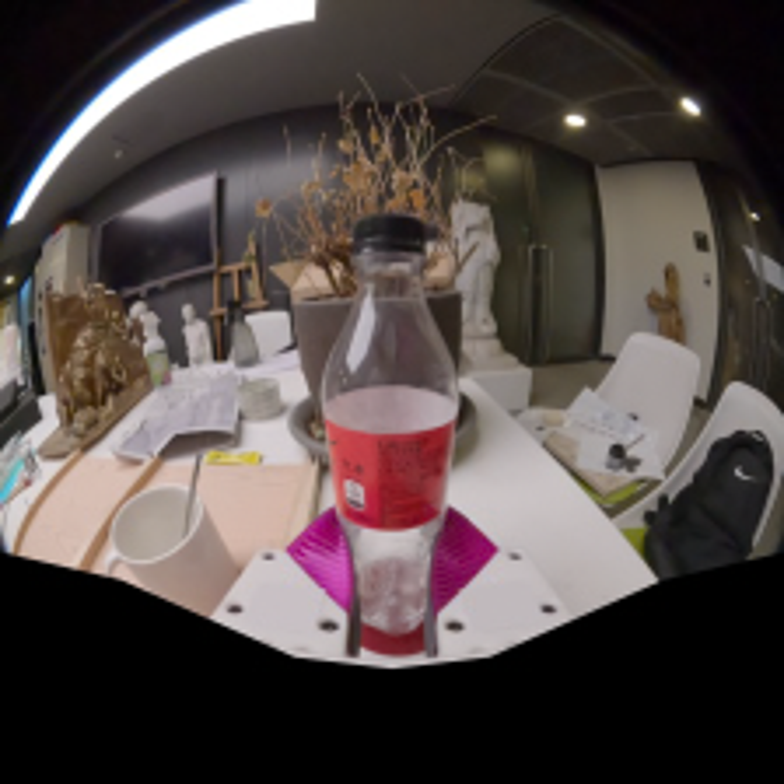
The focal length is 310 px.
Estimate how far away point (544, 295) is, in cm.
273.9
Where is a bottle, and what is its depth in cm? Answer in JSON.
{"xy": [390, 397], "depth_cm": 9.0}
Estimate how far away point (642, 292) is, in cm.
232.9
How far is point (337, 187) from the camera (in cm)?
200.8
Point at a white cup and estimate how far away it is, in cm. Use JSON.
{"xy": [197, 568], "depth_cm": 13.9}
